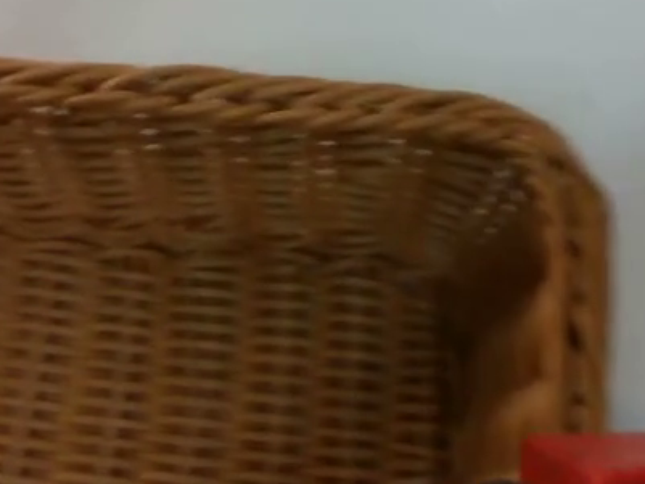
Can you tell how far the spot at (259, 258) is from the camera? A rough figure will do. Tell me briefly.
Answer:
About 0.30 metres.
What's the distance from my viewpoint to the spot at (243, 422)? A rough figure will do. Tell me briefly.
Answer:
0.29 metres, roughly.
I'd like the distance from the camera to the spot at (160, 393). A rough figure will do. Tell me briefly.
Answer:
Depth: 0.29 metres.
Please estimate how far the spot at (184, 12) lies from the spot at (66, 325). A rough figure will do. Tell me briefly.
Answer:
Around 0.11 metres, point to point.
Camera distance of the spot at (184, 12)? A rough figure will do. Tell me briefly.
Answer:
0.34 metres, roughly.
